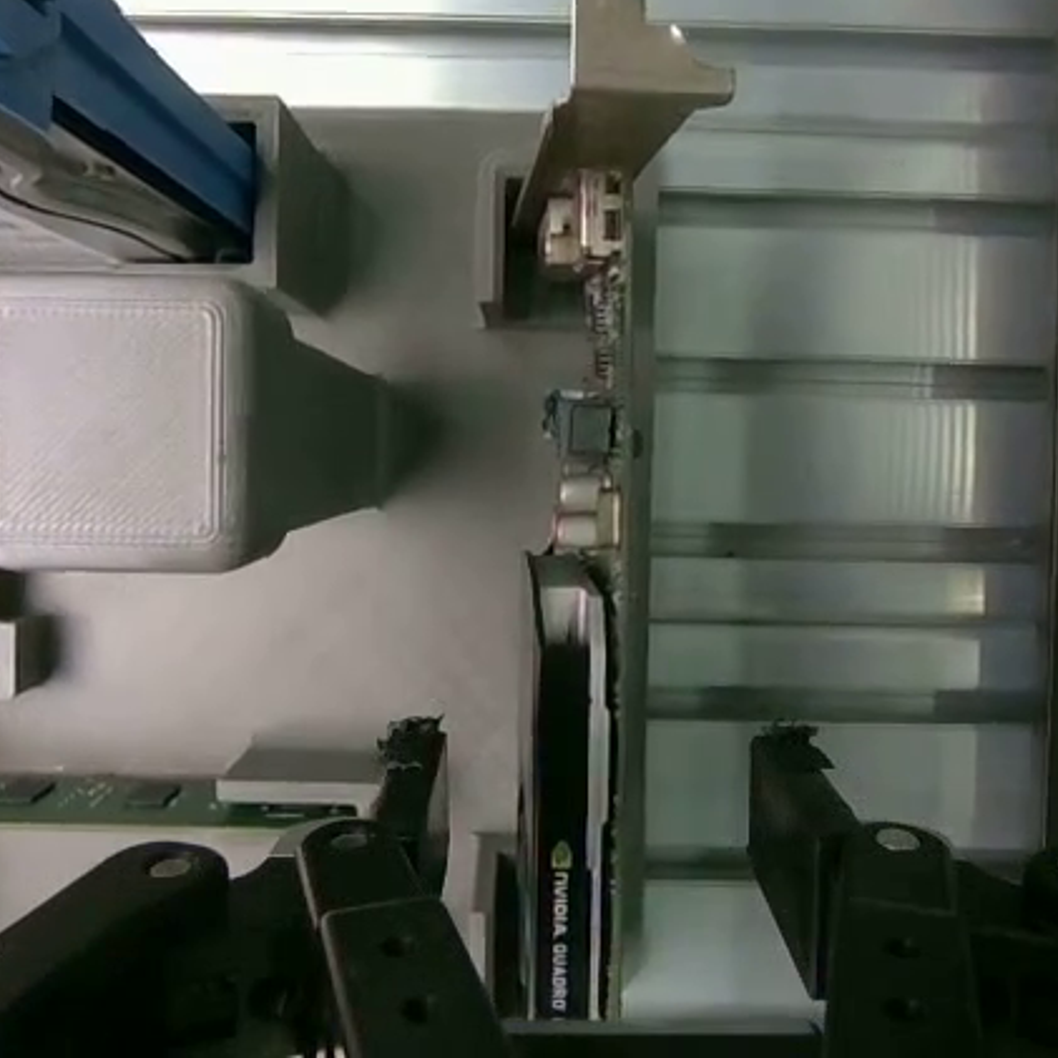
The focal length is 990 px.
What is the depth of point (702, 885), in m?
0.24
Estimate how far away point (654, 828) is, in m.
0.24
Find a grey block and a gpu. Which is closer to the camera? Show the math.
Grey block: at (109, 420), depth ≈ 9.2 cm
Gpu: at (569, 860), depth ≈ 15.9 cm
Compare the depths: 9.2 < 15.9
Answer: grey block
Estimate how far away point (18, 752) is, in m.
0.23
